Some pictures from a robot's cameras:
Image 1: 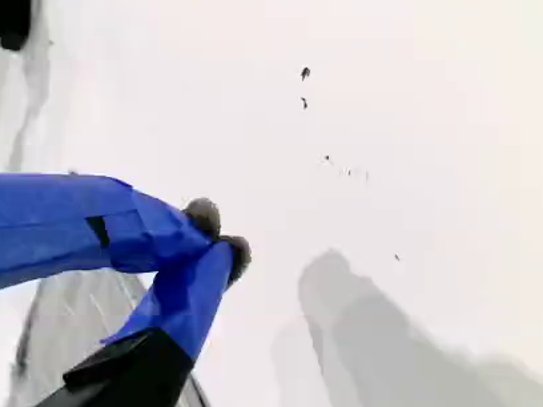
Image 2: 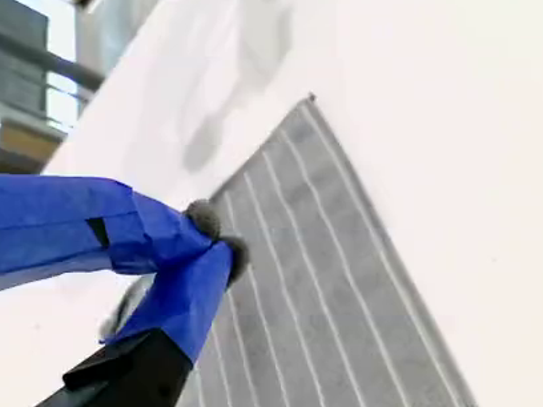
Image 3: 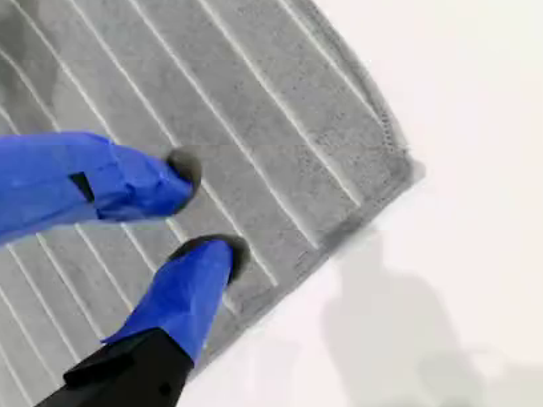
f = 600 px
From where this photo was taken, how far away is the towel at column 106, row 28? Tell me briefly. It's about 25.7cm away.
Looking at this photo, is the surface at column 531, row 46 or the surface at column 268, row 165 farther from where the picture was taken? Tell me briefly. The surface at column 268, row 165, by depth.
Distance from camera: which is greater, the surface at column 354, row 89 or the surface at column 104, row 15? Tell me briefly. The surface at column 104, row 15 is farther.
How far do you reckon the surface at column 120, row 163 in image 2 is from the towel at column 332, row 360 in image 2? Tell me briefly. Looks like 33.0cm.
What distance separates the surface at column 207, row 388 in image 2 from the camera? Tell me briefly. Close to 38.6cm.
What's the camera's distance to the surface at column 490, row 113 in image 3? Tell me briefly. About 18.7cm from the camera.
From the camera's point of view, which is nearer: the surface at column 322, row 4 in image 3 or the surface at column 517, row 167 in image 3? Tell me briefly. I'd say the surface at column 517, row 167 in image 3.
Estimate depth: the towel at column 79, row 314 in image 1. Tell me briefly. Looks like 29.5cm.
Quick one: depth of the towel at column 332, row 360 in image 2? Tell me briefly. Maybe 32.1cm.
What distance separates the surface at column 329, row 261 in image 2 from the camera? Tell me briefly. The camera is 34.3cm from the surface at column 329, row 261 in image 2.
